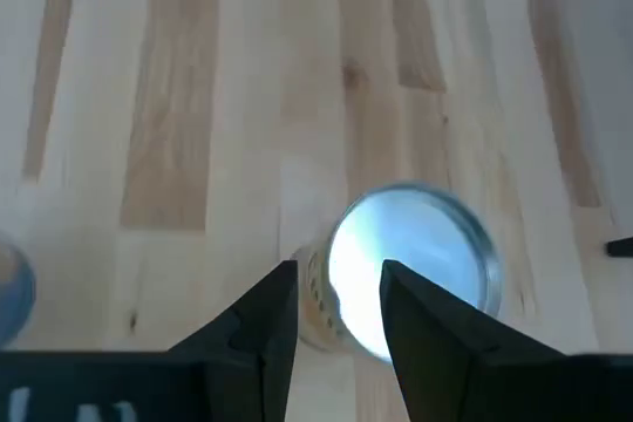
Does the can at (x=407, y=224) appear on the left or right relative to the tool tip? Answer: Right.
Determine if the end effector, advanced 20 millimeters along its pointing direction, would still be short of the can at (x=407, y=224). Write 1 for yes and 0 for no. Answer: 1
